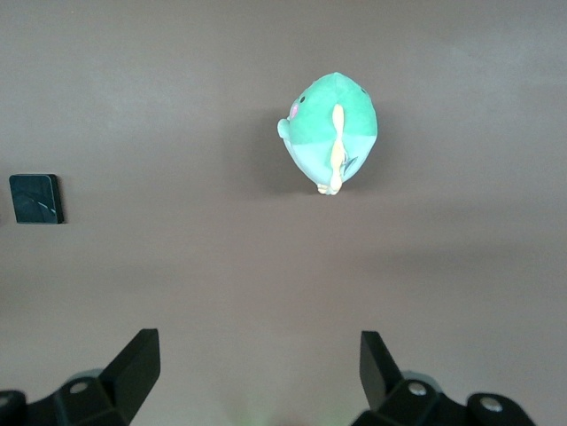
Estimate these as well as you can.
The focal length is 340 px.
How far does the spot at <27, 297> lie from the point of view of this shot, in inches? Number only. 24.7
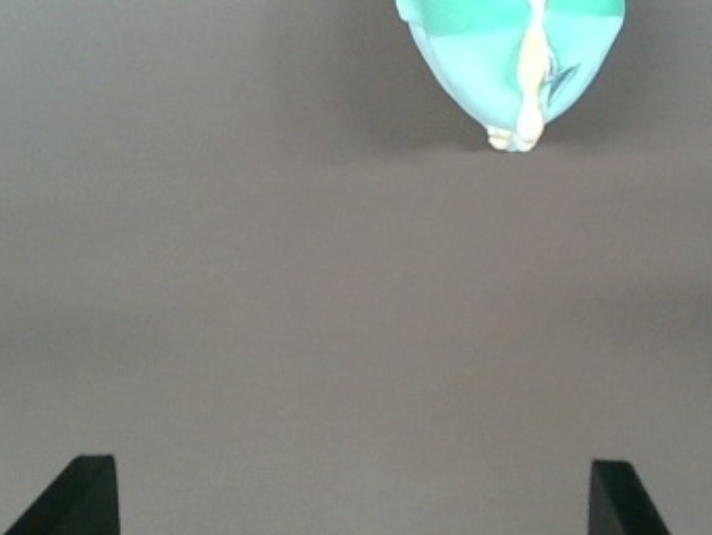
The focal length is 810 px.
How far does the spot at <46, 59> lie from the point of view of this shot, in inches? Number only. 22.7
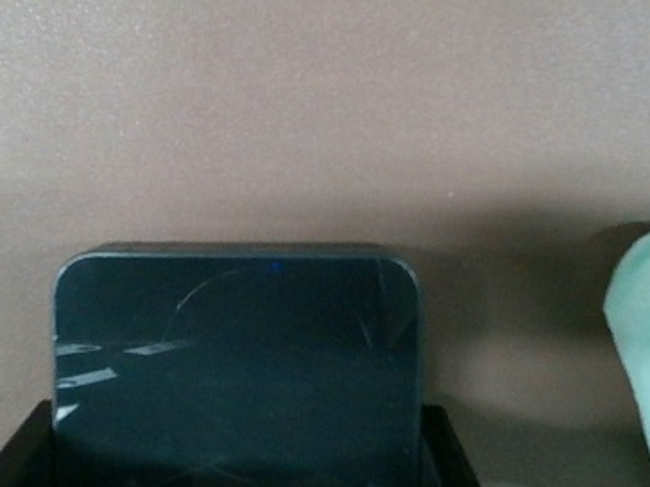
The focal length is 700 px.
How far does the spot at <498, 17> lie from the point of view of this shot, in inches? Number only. 5.9
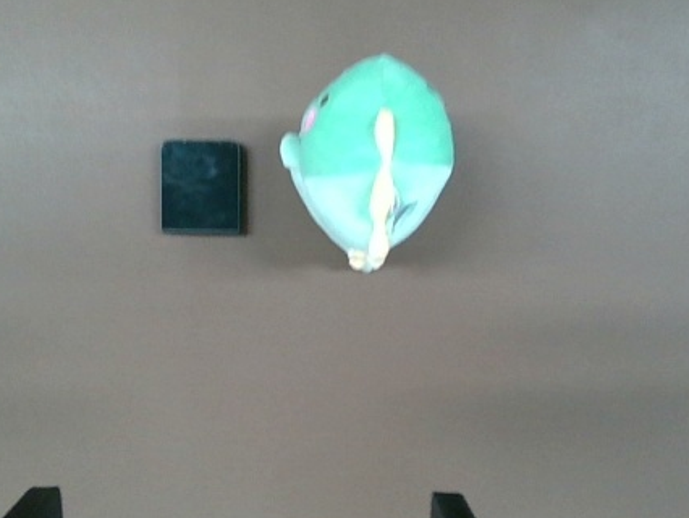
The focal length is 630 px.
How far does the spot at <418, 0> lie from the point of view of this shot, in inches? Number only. 21.9
